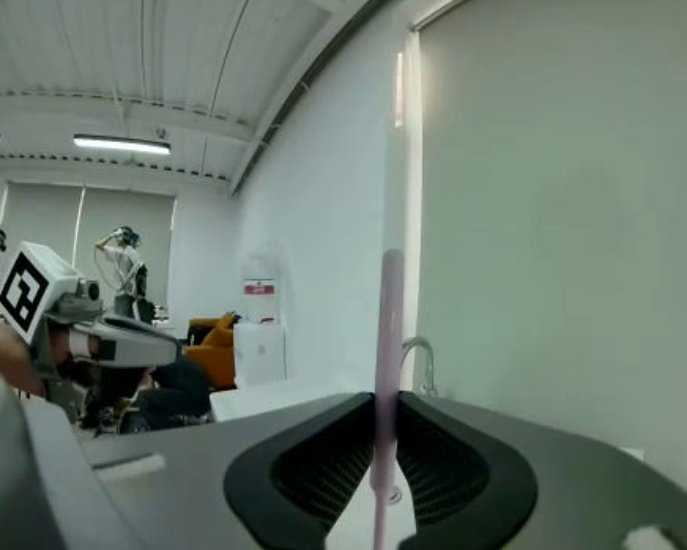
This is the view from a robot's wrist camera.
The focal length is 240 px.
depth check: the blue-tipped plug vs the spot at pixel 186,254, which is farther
Can't see any blue-tipped plug.
Point to a thin pink stick.
386,342
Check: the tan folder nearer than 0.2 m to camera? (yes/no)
Can't see any tan folder.
